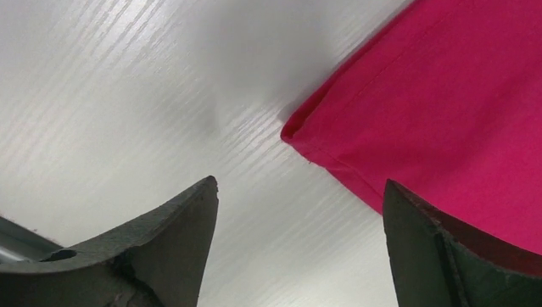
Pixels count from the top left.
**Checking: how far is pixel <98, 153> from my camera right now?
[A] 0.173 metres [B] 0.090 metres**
A

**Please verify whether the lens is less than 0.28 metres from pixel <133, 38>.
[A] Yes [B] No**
A

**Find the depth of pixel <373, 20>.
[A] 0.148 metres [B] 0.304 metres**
A

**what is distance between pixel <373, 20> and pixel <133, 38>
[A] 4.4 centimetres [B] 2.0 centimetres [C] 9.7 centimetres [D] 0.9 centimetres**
C

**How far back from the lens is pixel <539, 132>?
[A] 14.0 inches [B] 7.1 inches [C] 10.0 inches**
B

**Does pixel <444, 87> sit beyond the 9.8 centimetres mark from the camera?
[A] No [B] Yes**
B

